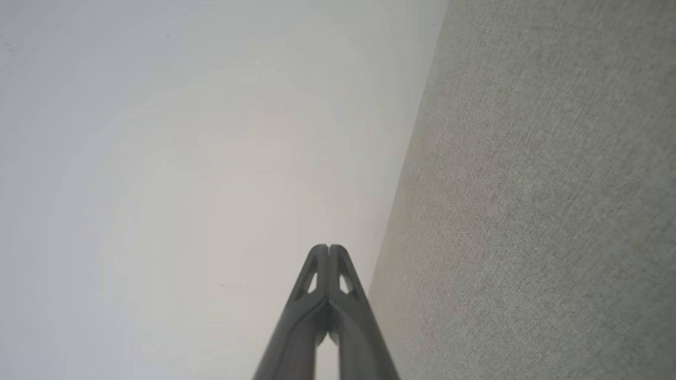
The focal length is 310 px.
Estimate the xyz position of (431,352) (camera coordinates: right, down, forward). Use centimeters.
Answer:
(8.2, 14.2, 26.7)

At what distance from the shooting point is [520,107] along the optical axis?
186 millimetres

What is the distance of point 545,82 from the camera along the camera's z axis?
0.551 feet

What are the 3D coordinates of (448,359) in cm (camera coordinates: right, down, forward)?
(8.7, 13.3, 24.0)

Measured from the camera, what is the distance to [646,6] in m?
0.12

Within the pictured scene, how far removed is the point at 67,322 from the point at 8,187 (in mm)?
282

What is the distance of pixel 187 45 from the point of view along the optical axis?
432mm

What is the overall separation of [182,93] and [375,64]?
0.962ft

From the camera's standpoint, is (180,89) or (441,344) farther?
(180,89)

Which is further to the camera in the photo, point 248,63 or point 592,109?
point 248,63

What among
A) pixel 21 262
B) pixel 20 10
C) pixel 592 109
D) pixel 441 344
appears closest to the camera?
pixel 592 109

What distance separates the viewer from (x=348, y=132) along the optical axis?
51.0cm

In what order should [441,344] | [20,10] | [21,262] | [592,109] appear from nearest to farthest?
[592,109]
[441,344]
[20,10]
[21,262]

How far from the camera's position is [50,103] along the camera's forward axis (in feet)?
1.38

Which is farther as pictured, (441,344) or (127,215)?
(127,215)

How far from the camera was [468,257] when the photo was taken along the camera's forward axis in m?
0.22

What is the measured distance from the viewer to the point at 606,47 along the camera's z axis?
0.444 ft

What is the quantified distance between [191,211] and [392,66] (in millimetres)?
409

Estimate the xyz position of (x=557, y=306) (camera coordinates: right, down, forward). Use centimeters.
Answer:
(10.6, 5.6, 15.0)

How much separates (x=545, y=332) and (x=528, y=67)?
145 mm

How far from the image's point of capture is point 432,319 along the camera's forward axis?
0.887ft

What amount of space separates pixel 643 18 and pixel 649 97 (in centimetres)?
3.2

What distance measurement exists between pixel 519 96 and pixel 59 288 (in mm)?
740
